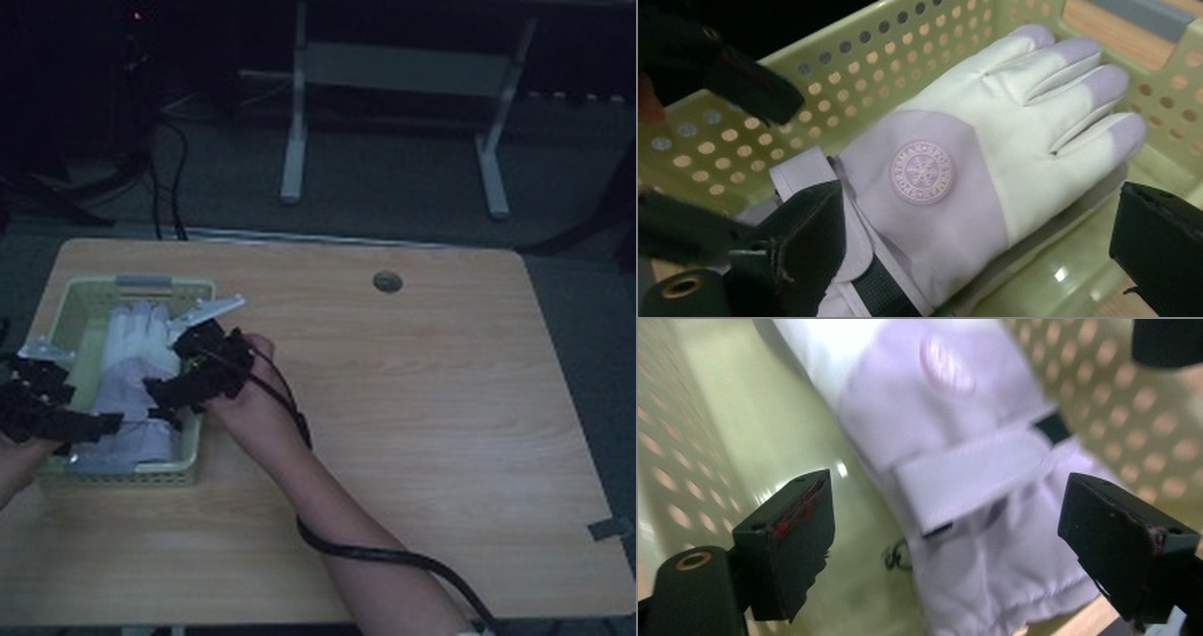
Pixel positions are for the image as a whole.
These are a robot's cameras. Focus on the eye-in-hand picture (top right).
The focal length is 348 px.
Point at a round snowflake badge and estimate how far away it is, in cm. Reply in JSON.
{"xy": [923, 172], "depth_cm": 15.6}
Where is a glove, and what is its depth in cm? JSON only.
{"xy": [949, 171], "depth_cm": 15.8}
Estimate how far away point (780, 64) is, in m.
0.206
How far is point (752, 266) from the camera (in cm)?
6.0
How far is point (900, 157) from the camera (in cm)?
15.7
